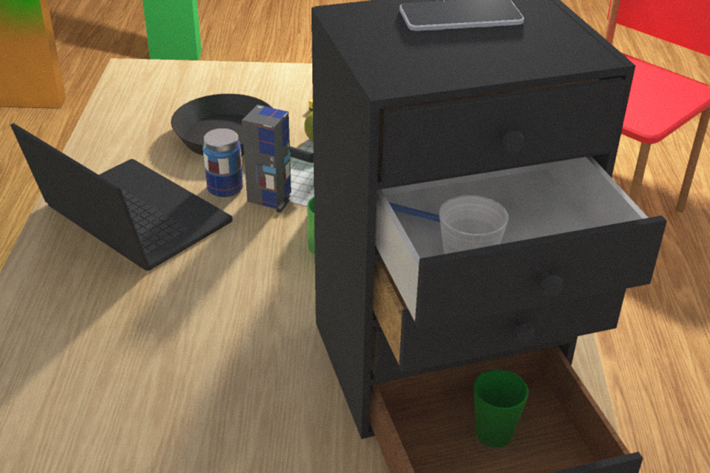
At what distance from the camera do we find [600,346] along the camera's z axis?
8.695ft

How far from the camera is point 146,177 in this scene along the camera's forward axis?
201.0 centimetres

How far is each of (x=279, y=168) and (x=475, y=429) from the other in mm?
712

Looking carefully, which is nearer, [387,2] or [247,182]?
[387,2]

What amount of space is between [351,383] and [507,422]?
246mm

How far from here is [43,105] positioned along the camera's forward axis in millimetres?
3667

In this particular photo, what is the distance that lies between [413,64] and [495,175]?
0.921ft

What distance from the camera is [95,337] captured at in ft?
5.359

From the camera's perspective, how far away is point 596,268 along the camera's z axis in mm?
1157

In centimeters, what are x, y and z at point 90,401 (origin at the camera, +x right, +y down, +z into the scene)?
(-42.5, 26.6, 151.4)

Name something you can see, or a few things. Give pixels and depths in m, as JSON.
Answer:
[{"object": "box", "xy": [267, 155], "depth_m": 1.871}, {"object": "laptop", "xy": [105, 208], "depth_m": 1.722}]

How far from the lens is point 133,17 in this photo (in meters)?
4.358

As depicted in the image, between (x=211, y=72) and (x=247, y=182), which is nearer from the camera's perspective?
(x=247, y=182)

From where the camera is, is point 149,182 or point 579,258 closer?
point 579,258

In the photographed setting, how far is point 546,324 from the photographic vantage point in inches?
49.58

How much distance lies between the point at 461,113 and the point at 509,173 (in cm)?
28.5

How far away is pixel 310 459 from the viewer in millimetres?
1428

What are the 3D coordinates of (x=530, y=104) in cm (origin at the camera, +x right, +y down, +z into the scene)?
(21.6, -16.2, 115.8)
